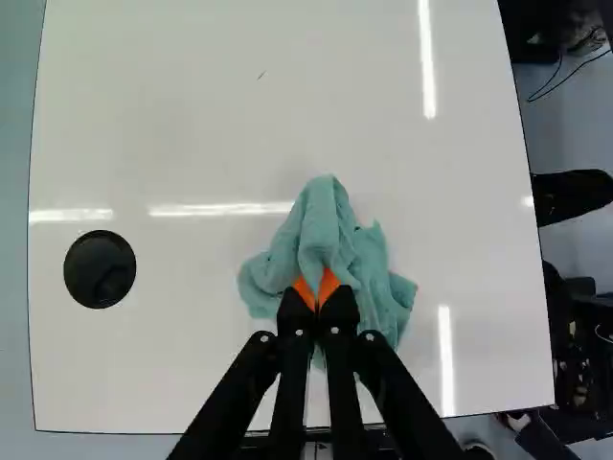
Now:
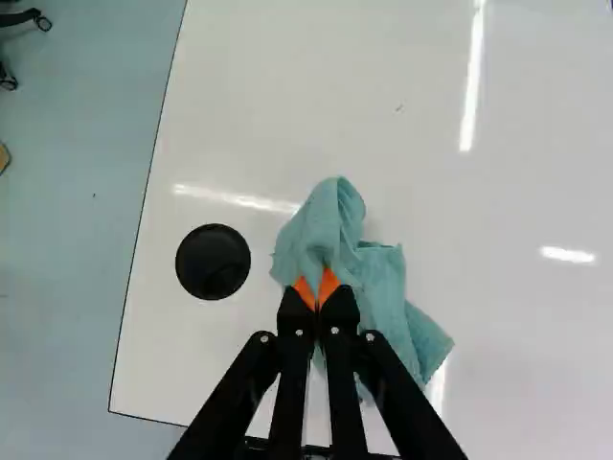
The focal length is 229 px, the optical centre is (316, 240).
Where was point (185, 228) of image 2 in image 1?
[67, 240]
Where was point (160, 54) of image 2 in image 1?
hidden
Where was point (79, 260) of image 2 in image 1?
hidden
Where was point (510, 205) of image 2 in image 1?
[392, 153]
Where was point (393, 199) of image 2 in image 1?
[270, 171]
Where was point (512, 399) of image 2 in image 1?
[423, 349]
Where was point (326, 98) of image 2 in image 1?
[186, 81]
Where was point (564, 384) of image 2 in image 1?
[479, 326]
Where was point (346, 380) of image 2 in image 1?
on the gripper
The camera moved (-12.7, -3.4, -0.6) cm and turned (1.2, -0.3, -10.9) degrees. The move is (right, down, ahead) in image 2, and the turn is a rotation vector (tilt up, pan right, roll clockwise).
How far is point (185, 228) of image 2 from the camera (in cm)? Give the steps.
Match in image 1: (67, 240)
Lens distortion: too large to triangulate
Estimated depth: about 26.2 cm
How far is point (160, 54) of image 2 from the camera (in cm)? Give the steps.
Match in image 1: hidden, so can't triangulate
Estimated depth: about 112.2 cm
